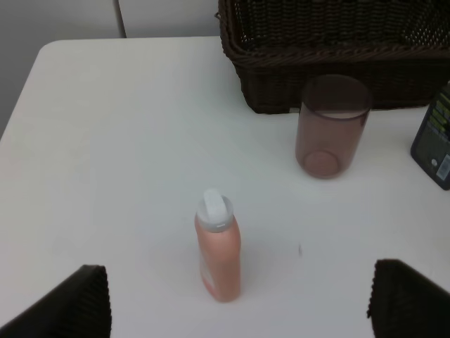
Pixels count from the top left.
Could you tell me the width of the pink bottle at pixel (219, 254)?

3.3 centimetres.

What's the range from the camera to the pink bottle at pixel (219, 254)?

32.1 centimetres.

